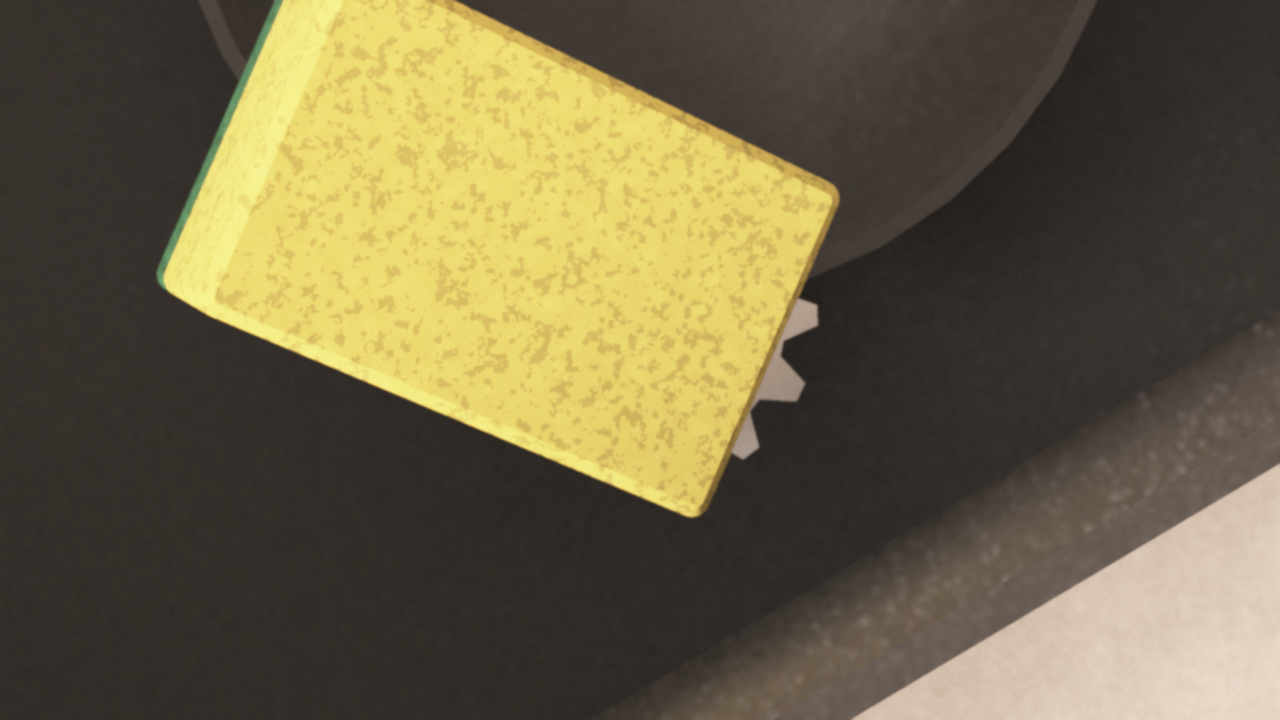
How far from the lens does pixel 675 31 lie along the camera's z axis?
52.9 centimetres

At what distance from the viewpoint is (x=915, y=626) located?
37.1cm

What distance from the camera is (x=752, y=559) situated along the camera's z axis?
1.736 ft

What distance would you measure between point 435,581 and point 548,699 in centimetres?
3.3

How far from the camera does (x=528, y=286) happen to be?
0.40 m

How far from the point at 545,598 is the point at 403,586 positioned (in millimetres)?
29

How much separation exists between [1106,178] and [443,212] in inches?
7.24

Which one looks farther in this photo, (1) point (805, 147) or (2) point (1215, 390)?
(1) point (805, 147)

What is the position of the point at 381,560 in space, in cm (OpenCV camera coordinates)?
(-5.2, 4.0, 52.9)

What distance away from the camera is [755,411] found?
1.740ft

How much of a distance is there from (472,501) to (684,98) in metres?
0.09

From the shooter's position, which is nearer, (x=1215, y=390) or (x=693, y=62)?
(x=1215, y=390)

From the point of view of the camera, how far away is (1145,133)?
53.2cm

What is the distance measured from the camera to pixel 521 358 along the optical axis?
15.93 inches

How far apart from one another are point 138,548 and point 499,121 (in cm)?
17.0

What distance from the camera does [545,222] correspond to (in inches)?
15.87

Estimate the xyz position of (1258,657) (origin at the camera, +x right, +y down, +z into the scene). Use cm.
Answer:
(12.5, 6.0, 53.1)

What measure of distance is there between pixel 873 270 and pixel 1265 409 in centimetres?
15.8

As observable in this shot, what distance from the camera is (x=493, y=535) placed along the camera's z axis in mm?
529

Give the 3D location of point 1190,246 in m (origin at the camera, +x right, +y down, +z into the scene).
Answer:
(0.112, -0.023, 0.531)
